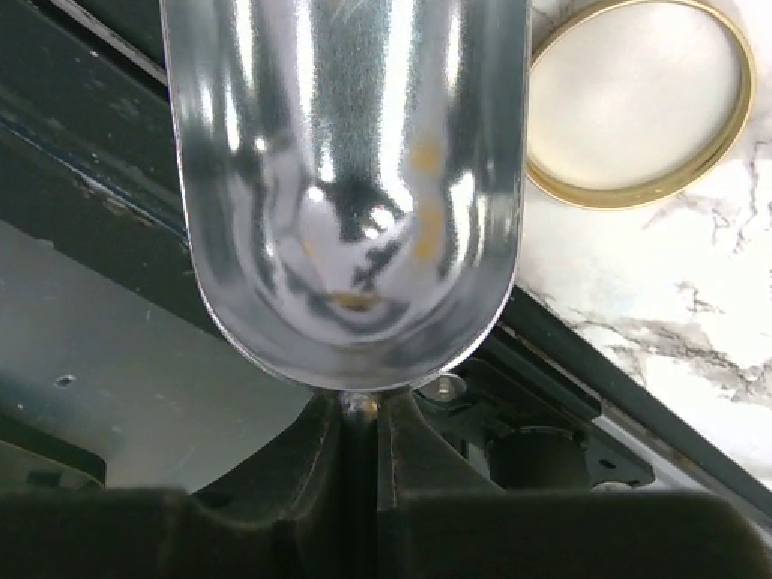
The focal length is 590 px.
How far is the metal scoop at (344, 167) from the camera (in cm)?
12.1
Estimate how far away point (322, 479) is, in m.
0.08
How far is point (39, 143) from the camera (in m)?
0.27
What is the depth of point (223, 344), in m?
0.36
